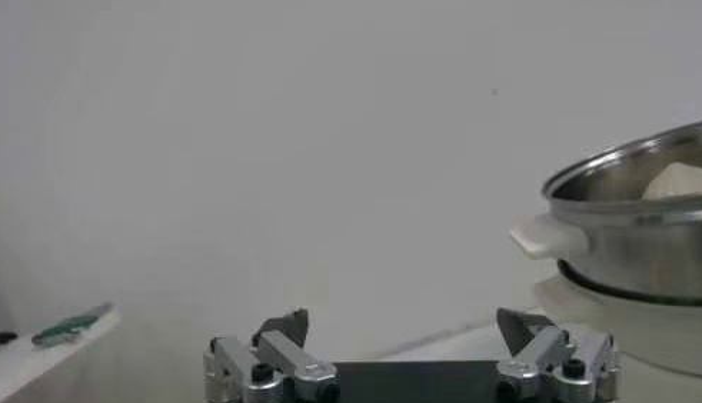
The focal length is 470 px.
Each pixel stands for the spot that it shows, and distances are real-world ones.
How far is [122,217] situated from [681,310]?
69.4 cm

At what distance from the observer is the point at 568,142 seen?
661 millimetres

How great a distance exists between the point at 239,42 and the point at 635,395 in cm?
62.1

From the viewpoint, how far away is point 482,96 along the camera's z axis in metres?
0.660

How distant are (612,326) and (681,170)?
0.605ft

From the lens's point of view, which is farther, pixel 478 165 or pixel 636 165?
pixel 478 165

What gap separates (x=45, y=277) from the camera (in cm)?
72.8

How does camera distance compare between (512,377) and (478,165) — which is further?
(478,165)

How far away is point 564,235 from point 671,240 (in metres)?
0.082

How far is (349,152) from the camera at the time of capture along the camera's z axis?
680 mm

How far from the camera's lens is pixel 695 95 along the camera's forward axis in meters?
0.642

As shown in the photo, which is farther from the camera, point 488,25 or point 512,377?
point 488,25

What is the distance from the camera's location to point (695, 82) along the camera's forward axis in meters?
0.640

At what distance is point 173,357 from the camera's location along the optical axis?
28.90 inches

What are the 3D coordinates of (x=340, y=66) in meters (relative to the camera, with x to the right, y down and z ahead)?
(-0.013, -0.190, 0.666)

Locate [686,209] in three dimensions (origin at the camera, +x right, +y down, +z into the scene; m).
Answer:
(0.202, 0.005, 0.268)

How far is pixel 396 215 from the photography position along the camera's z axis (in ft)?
2.256
